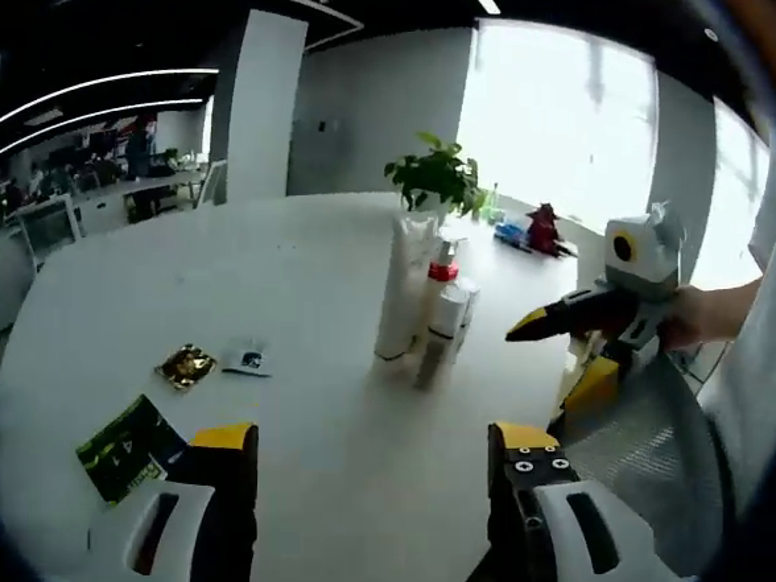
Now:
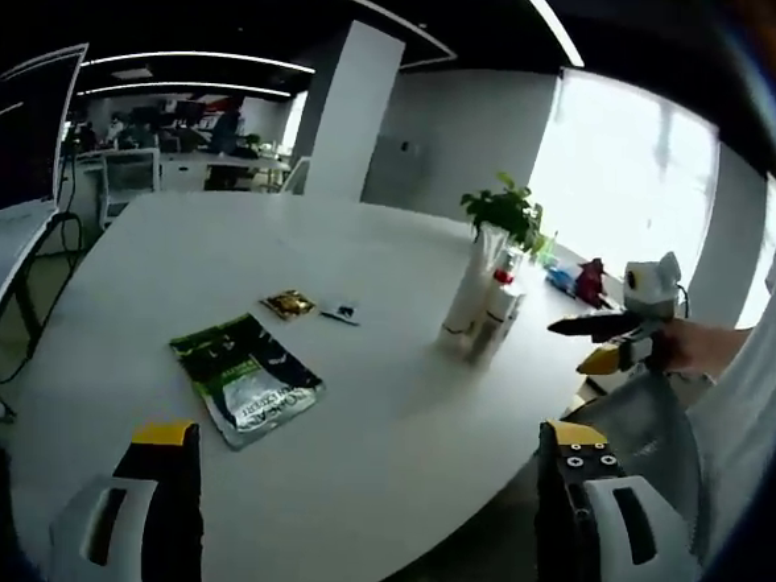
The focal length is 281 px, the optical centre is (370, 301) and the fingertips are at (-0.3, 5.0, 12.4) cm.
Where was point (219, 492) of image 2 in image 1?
out of view
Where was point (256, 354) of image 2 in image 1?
[155, 452]
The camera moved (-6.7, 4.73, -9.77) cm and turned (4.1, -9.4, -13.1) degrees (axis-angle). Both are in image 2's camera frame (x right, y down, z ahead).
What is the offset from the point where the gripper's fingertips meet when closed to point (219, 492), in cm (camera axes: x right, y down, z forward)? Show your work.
In image 1: out of view, so can't triangulate
Estimated depth ≈ 15.1 cm
Right of the camera ≈ -11.3 cm
Down from the camera ≈ 14.4 cm
Offset = (right, down, depth) - fingertips = (-11.3, 14.4, 15.1) - (-0.3, 5.0, 12.4) = (-11.0, 9.4, 2.7) cm
Would closing now pinch that exact spot? no
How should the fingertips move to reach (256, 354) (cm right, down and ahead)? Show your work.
In image 1: (155, 452)
Lens distortion: too large to triangulate
Estimated depth ≈ 29.2 cm
Right of the camera ≈ -12.7 cm
Down from the camera ≈ 6.0 cm
Offset = (right, down, depth) - fingertips = (-12.7, 6.0, 29.2) - (-0.3, 5.0, 12.4) = (-12.4, 1.0, 16.8) cm
Would closing now pinch that exact spot? no
